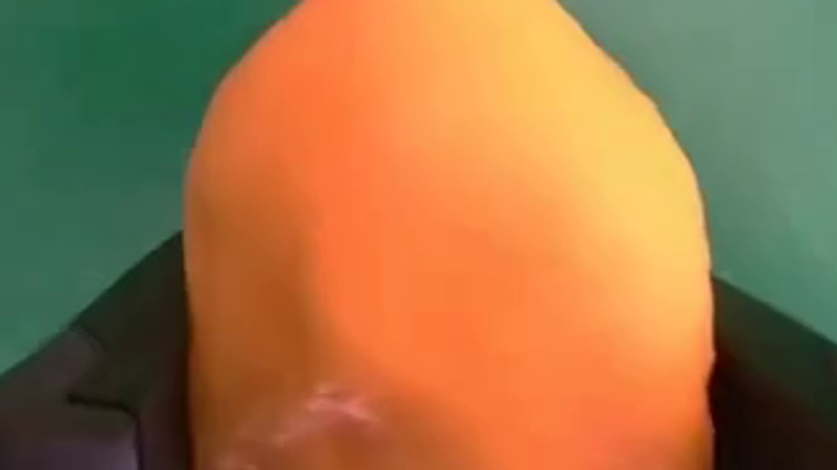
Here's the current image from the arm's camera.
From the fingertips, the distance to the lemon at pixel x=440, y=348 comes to 40 mm.
